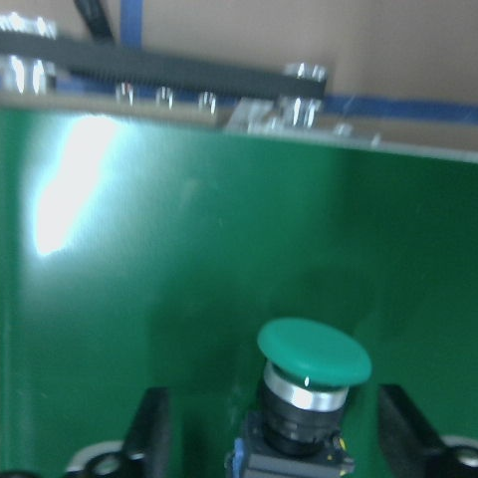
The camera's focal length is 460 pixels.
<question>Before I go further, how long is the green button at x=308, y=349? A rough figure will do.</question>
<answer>Approximately 4 centimeters.</answer>
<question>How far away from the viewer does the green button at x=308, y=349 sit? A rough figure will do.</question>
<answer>Approximately 15 centimeters.</answer>
